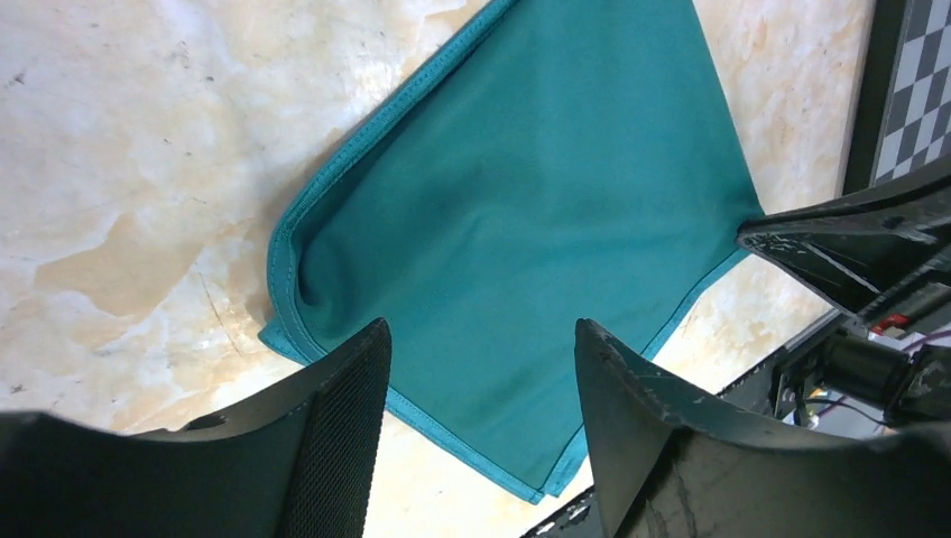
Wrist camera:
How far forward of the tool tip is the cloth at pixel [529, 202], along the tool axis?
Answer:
Roughly 9.1 centimetres.
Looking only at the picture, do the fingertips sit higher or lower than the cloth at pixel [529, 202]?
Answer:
The fingertips are lower in the picture.
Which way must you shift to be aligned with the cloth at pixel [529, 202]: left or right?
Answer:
I'd say right.
